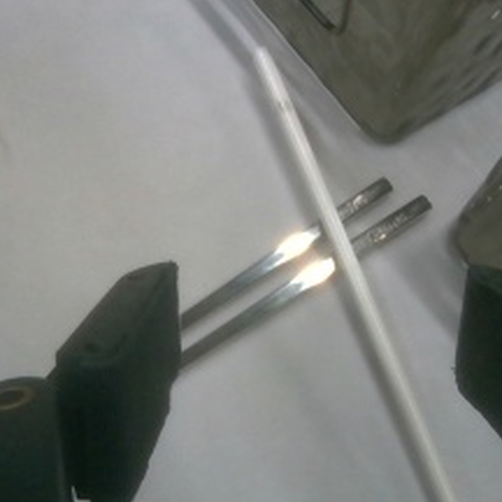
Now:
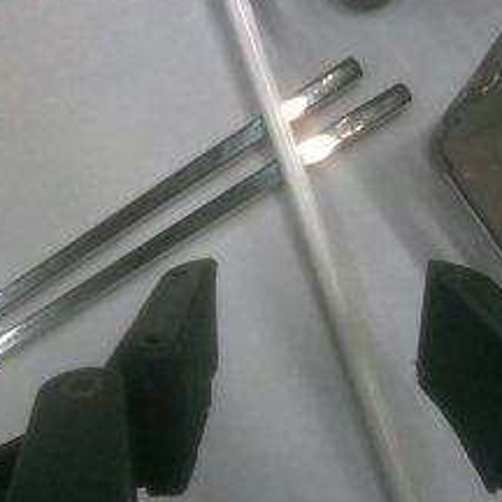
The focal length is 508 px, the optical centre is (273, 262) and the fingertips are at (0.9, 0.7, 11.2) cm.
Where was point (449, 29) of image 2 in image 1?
[454, 157]
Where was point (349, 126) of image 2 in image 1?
[385, 228]
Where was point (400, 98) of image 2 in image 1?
[423, 206]
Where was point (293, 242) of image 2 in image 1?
[348, 318]
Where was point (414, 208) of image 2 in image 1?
[440, 288]
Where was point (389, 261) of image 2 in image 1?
[425, 331]
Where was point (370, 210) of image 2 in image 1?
[407, 291]
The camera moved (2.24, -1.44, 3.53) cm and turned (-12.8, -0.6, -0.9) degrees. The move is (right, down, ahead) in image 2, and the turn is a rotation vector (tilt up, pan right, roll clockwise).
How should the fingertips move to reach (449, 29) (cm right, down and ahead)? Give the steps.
In image 1: (454, 157)
Lens distortion: small
With the camera's turn undone = (454, 157) rotated by (12.8, 0.6, 0.9) degrees = (477, 33)
Disparity in x = 477 - 449 = 28 px
Pixels from centre = 477 - 273 = 204 px
Depth = (focal length * move right - pixels from centre * move ahead) / disparity = (508 * 2.24 - 204 * 3.53) / 28 = (1137.92 - 720.12) / 28 = 417.8 / 28 = 14.9 cm
Right of the camera = (x - centre x) * depth / focal length = (449 - 273) * 14.9 / 508 = 5.2 cm
Down from the camera = (y - centre y) * depth / focal length = (29 - 262) * 14.9 / 508 = -6.8 cm
Offset = (right, down, depth) - fingertips = (5.2, -6.8, 14.9) - (0.9, 0.7, 11.2) = (4.3, -7.5, 3.7) cm
Between the fingers? no
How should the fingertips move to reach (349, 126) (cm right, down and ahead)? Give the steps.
In image 1: (385, 228)
Lens distortion: small
With the camera's turn undone = (385, 228) rotated by (12.8, 0.6, 0.9) degrees = (397, 112)
Disparity in x = 397 - 349 = 48 px
Pixels from centre = 397 - 273 = 124 px
Depth = (focal length * move right - pixels from centre * move ahead) / disparity = (508 * 2.24 - 124 * 3.53) / 48 = (1137.92 - 437.72) / 48 = 700.2 / 48 = 14.6 cm
Right of the camera = (x - centre x) * depth / focal length = (349 - 273) * 14.6 / 508 = 2.2 cm
Down from the camera = (y - centre y) * depth / focal length = (126 - 262) * 14.6 / 508 = -3.9 cm
Offset = (right, down, depth) - fingertips = (2.2, -3.9, 14.6) - (0.9, 0.7, 11.2) = (1.3, -4.6, 3.4) cm
Between the fingers? no
